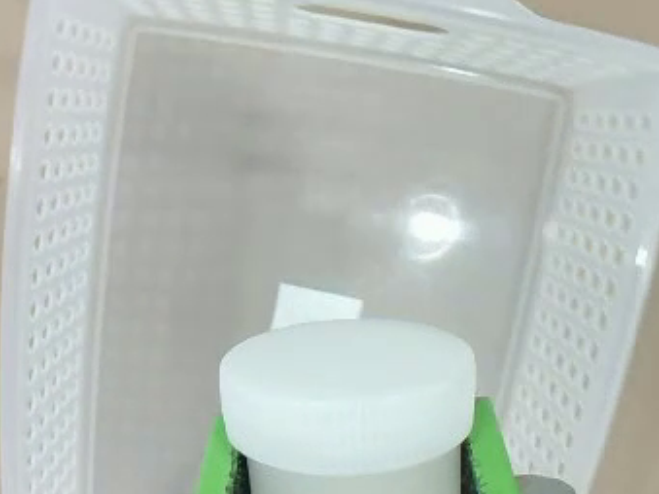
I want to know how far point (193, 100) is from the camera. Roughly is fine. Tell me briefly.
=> The z-distance from the camera to point (193, 100) is 11 inches.
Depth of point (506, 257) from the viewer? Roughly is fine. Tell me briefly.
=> Point (506, 257) appears at a camera distance of 12 inches.
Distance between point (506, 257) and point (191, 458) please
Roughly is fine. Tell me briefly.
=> The vector from point (506, 257) to point (191, 458) has a length of 7 inches.
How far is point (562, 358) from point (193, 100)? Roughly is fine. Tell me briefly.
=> The 3D distance between point (562, 358) and point (193, 100) comes to 7 inches.
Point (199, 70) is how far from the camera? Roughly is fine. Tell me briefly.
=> From the viewpoint of this photo, point (199, 70) is 11 inches away.
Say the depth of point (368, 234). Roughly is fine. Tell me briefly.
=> The camera sees point (368, 234) at a depth of 11 inches.
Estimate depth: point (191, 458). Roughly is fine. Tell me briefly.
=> Point (191, 458) is at a depth of 12 inches.
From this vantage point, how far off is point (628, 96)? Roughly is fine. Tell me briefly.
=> From the lens, point (628, 96) is about 9 inches away.
